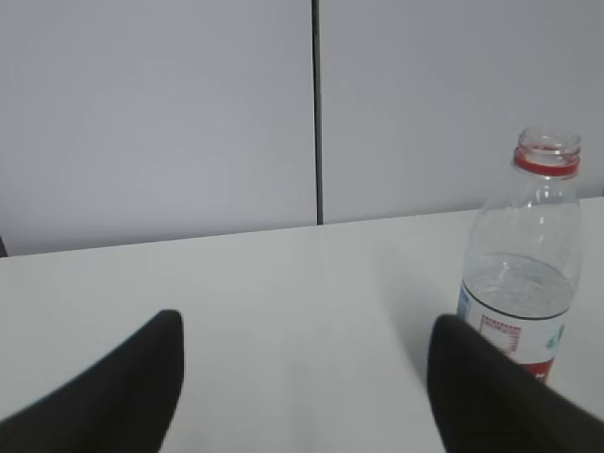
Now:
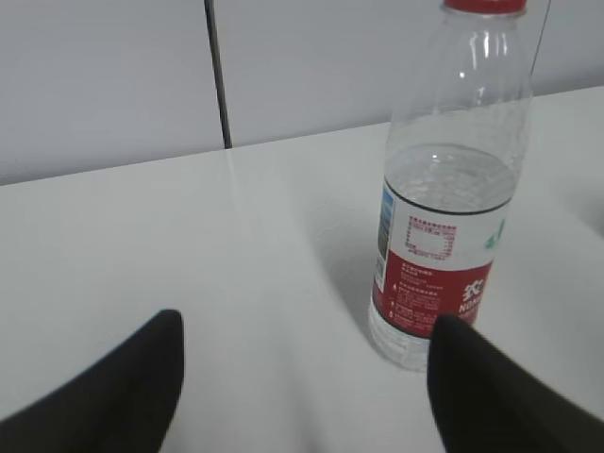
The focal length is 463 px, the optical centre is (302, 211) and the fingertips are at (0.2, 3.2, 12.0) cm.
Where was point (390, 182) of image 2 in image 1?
[467, 284]
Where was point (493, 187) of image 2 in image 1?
[553, 298]
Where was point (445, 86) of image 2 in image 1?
[516, 215]
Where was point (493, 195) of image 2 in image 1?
[553, 305]
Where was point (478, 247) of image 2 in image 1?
[540, 346]
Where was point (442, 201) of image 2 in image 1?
[509, 305]
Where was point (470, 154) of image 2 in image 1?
[535, 266]
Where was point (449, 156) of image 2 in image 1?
[517, 264]
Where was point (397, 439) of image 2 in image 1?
out of view
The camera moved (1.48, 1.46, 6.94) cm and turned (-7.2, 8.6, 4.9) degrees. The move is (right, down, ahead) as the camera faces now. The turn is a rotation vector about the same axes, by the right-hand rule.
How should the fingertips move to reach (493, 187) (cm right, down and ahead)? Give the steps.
In image 1: (553, 298)
Lens distortion: small
With the camera's turn undone = (553, 298) rotated by (7.2, -8.6, -4.9) degrees = (470, 218)
Shift in y = 218 - 187 = 31 px
Pixels from centre = 218 - 211 = 7 px
Depth = (focal length * move down - pixels from centre * move ahead) / shift = (463 * 1.46 - 7 * 6.94) / 31 = (675.98 - 48.58) / 31 = 627.4 / 31 = 20.2 cm
Right of the camera = (x - centre x) * depth / focal length = (493 - 302) * 20.2 / 463 = 8.3 cm
Down from the camera = (y - centre y) * depth / focal length = (187 - 211) * 20.2 / 463 = -1.0 cm
From the fingertips = (right, down, depth) - fingertips = (8.3, -1.0, 20.2) - (0.2, 3.2, 12.0) = (8.1, -4.2, 8.2) cm
Would the fingertips close on that exact spot? no
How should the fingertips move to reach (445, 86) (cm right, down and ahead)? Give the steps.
In image 1: (516, 215)
Lens distortion: small
With the camera's turn undone = (516, 215) rotated by (7.2, -8.6, -4.9) degrees = (435, 143)
Shift in y = 143 - 86 = 57 px
Pixels from centre = 143 - 211 = -68 px
Depth = (focal length * move down - pixels from centre * move ahead) / shift = (463 * 1.46 - (-68) * 6.94) / 57 = (675.98 - (-471.92)) / 57 = 1147.9 / 57 = 20.1 cm
Right of the camera = (x - centre x) * depth / focal length = (445 - 302) * 20.1 / 463 = 6.2 cm
Down from the camera = (y - centre y) * depth / focal length = (86 - 211) * 20.1 / 463 = -5.4 cm
From the fingertips = (right, down, depth) - fingertips = (6.2, -5.4, 20.1) - (0.2, 3.2, 12.0) = (6.0, -8.6, 8.1) cm
Would the fingertips close on that exact spot? no
